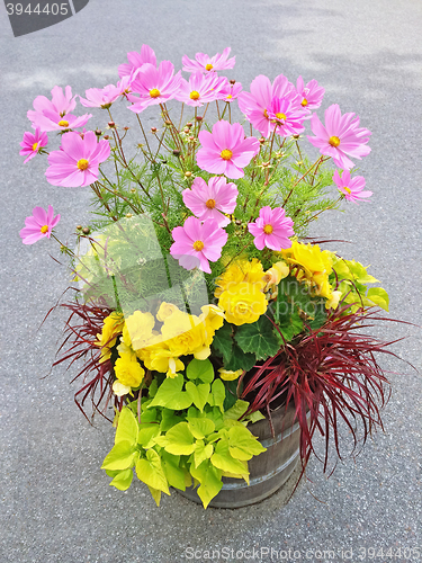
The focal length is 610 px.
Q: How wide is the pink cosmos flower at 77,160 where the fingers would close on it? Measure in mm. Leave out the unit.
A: 86
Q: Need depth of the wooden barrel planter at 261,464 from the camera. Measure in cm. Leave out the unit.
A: 108.0
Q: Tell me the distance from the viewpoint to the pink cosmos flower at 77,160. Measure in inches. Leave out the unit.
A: 30.6
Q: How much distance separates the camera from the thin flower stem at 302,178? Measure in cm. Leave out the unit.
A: 89.7
